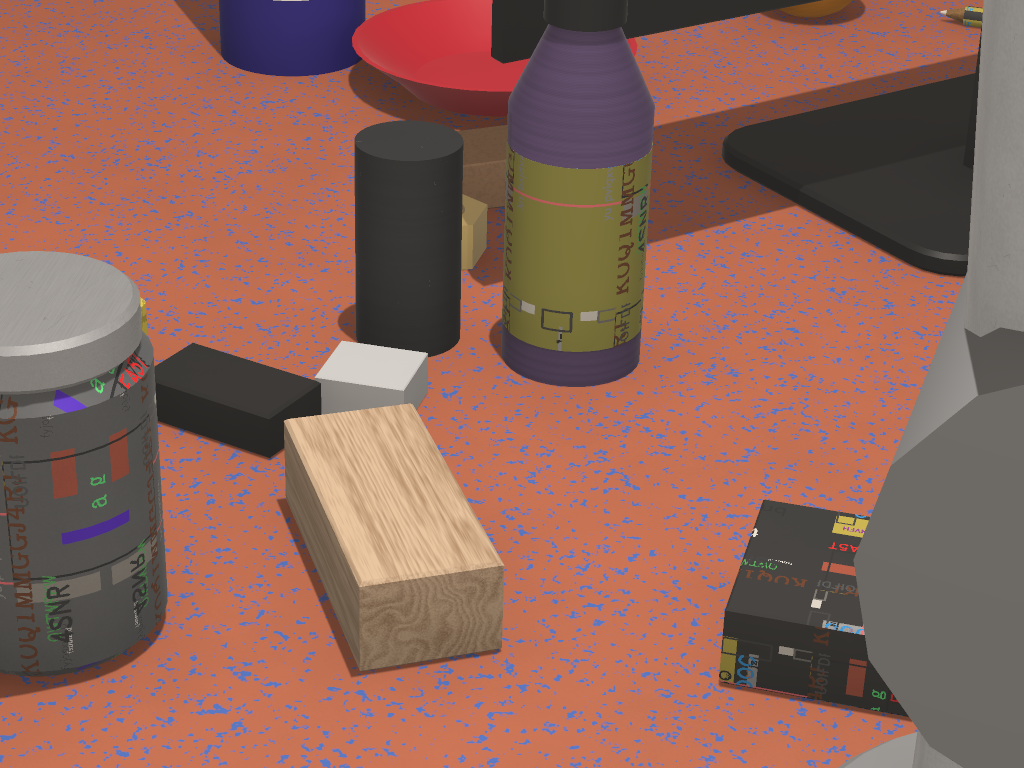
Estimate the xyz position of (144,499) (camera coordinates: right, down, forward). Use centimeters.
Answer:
(-10.8, 3.4, 63.7)

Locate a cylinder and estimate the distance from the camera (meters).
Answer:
(408, 235), 0.808 meters

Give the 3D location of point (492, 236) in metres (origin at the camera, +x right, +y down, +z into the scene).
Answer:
(-0.008, -0.064, 0.936)

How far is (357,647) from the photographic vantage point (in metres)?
0.650

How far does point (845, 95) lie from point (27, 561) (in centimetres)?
60.6

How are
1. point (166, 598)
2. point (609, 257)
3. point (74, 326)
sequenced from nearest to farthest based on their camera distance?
point (74, 326)
point (166, 598)
point (609, 257)

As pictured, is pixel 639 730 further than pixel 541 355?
No

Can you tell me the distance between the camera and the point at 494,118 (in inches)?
41.75

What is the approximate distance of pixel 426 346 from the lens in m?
0.832

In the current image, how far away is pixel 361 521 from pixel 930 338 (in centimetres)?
29.4

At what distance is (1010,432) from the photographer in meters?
0.413

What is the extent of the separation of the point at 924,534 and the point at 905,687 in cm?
3.7

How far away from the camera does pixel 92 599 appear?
0.633 meters

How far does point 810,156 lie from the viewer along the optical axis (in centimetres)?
100.1

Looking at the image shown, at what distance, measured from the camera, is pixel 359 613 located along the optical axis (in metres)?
0.641

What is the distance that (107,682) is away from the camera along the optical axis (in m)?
0.644

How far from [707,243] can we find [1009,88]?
51.9 centimetres
